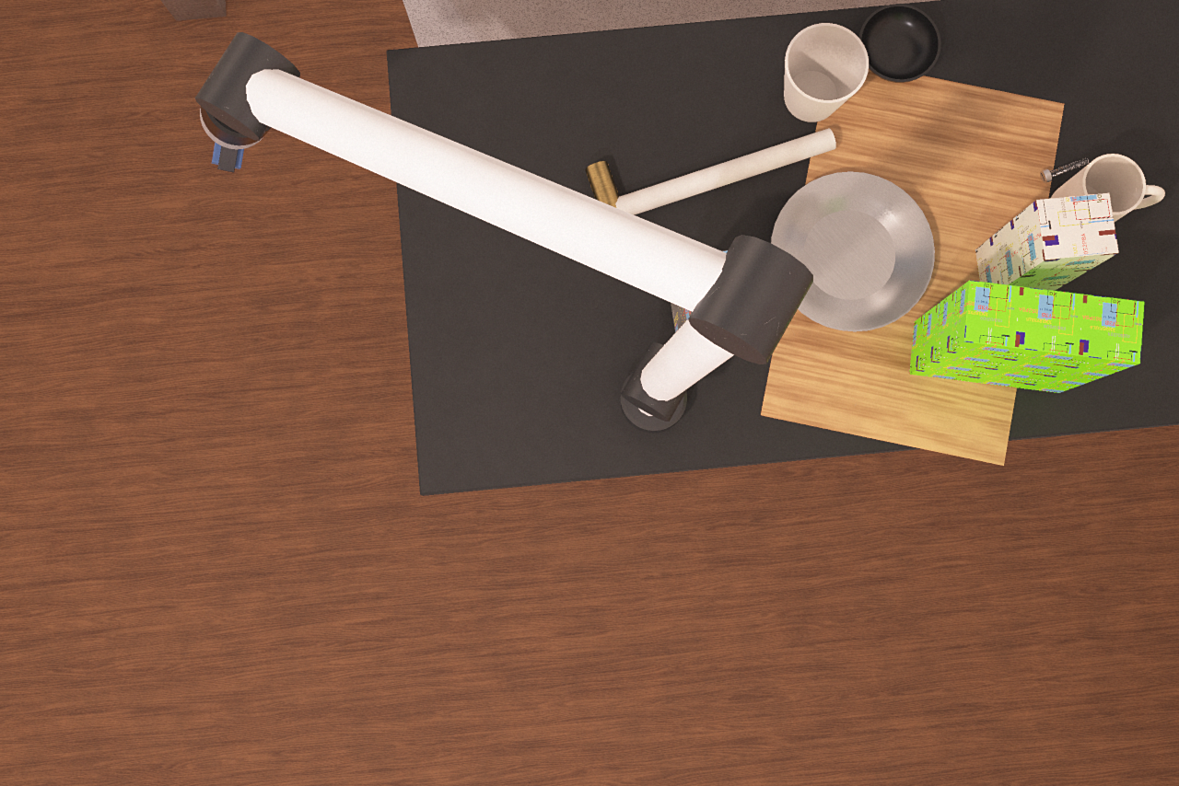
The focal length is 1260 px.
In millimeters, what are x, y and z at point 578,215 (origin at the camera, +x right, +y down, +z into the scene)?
(-7, -115, 820)

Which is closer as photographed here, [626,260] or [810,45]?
[626,260]

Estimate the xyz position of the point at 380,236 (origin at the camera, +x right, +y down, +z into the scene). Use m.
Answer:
(-0.393, -0.296, 2.382)

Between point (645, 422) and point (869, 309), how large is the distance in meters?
0.285

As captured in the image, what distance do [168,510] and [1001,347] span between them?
1.625m

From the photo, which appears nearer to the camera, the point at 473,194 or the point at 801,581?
the point at 473,194

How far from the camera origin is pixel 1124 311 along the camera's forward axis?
1.211 m

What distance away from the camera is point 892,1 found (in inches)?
76.97

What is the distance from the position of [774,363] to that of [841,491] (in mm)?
956

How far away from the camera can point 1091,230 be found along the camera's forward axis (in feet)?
4.048

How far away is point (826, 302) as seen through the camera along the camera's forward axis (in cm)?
142.0

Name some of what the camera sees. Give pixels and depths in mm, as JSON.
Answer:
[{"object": "bowl", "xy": [900, 42], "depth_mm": 1466}, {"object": "hammer", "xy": [707, 175], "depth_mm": 1423}]

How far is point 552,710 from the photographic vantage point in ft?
7.430

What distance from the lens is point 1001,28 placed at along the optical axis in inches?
58.01

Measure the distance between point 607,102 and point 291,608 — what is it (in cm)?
123.6

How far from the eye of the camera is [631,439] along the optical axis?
141.0 cm

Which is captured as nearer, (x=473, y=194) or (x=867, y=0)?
(x=473, y=194)

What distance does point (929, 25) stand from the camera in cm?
145.0
